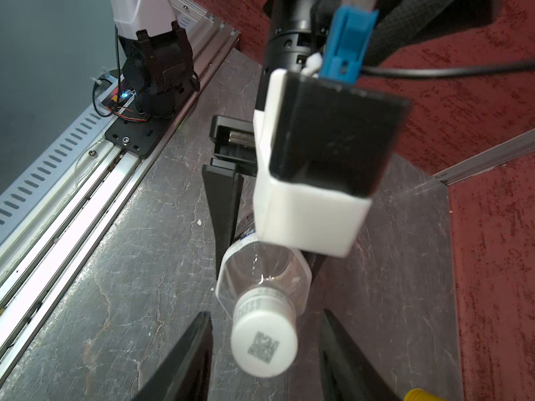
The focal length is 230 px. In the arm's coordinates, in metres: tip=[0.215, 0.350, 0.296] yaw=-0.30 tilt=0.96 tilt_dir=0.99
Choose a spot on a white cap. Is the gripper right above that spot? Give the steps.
White cap: pixel (263, 343)
Going straight down, the gripper lands at: (264, 324)
Gap right in the image ≈ 0.000 m
Gap up in the image ≈ -0.007 m
Image right, in the arm's axes = (cos(yaw), sin(yaw)) = (cos(-0.30), sin(-0.30)) = (0.955, -0.296)
Image up, in the arm's axes = (-sin(yaw), cos(yaw)) = (0.296, 0.955)
Move = gap right × image right + gap up × image up = 0.000 × (0.955, -0.296) + (-0.007) × (0.296, 0.955) = (-0.002, -0.007) m
New position = tip + move = (0.215, 0.350) + (-0.002, -0.007) = (0.213, 0.343) m
Distance to move = √((-0.002)² + (-0.007)²) = 0.007 m
Lined up (within 0.02 m)? 0.007 < 0.02, so yes
